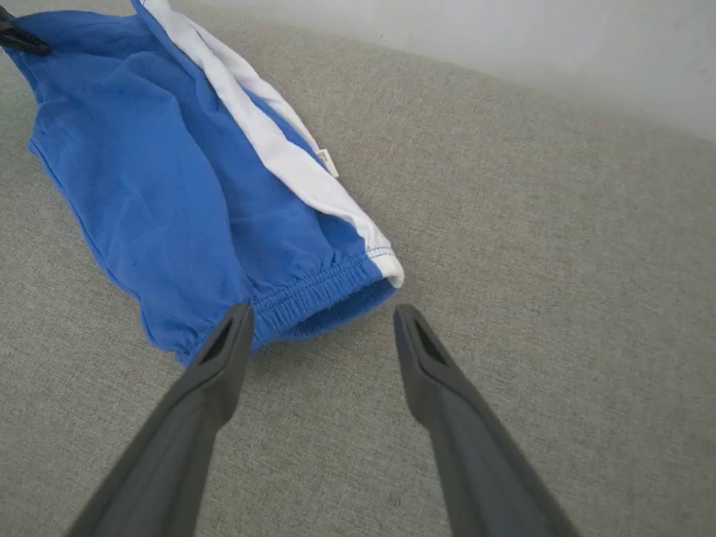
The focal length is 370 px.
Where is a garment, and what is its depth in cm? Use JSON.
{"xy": [172, 144], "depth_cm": 22.8}
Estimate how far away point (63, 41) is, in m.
0.26
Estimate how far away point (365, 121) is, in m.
0.28
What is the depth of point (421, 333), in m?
0.10
